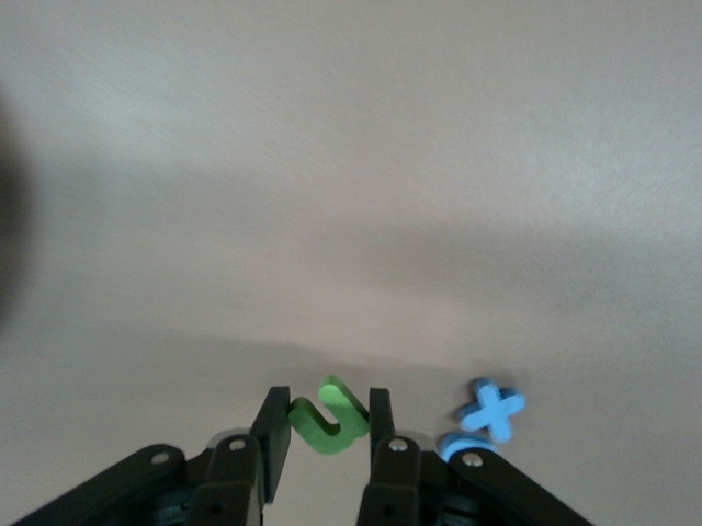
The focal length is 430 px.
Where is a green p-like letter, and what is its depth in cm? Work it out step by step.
Position in the image: (325, 437)
Endpoints: (302, 438), (354, 398)
Size in the image = sqrt((354 - 302)^2 + (438 - 398)^2) = 66 px
Actual size: about 2.4 cm
Depth = focal length * actual size / size in the image = 430 * 2.4 / 66 = 15.6 cm
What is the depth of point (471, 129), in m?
0.18
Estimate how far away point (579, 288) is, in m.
0.19
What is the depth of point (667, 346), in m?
0.20
